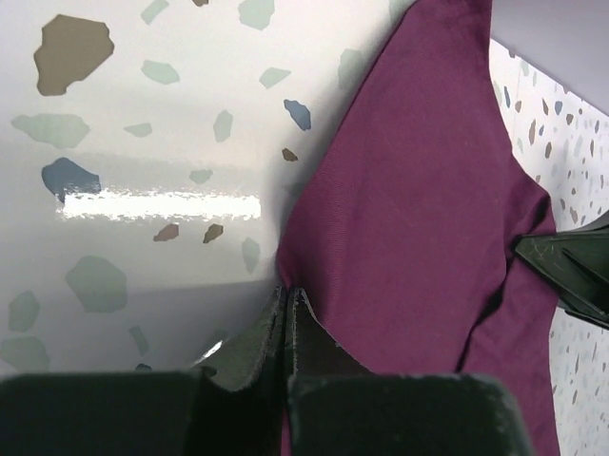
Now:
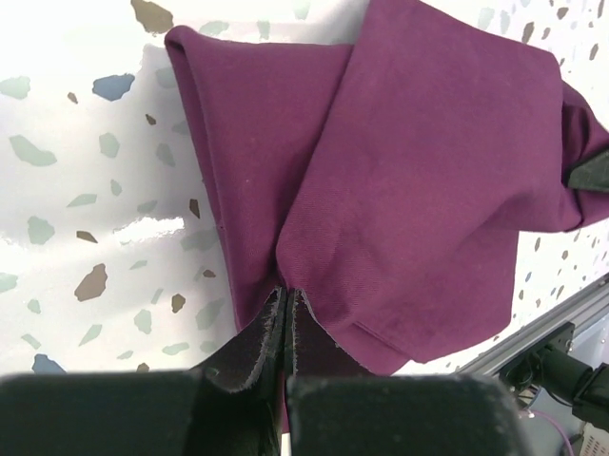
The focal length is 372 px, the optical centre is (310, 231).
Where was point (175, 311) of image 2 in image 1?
out of view
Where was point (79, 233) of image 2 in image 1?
out of view
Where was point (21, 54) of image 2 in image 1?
out of view
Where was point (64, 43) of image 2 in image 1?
out of view
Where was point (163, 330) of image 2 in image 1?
out of view
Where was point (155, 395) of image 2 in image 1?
on the gripper
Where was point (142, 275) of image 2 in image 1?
out of view
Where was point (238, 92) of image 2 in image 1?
out of view
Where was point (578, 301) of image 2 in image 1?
out of view
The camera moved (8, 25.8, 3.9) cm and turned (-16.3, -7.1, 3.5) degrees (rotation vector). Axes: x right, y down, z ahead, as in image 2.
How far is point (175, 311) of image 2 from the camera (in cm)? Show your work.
In image 1: out of view, so can't triangulate
Depth by eye ≈ 22.8 cm
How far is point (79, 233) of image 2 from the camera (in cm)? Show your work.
In image 1: out of view, so can't triangulate
Depth by eye ≈ 18.7 cm
